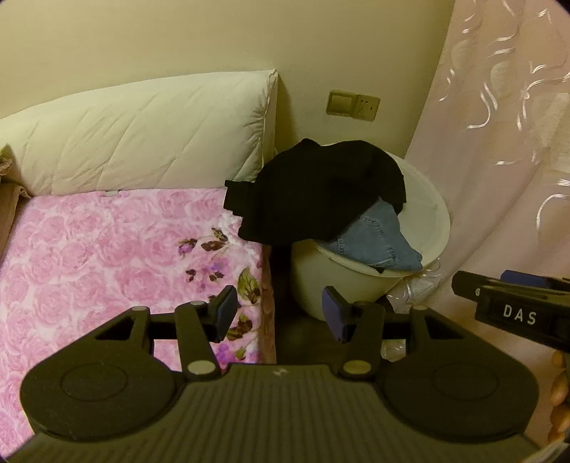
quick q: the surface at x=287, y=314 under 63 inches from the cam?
Yes

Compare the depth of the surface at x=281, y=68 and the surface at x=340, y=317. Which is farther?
The surface at x=281, y=68

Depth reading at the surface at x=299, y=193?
23.9 inches

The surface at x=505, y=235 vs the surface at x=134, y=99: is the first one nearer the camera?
Yes

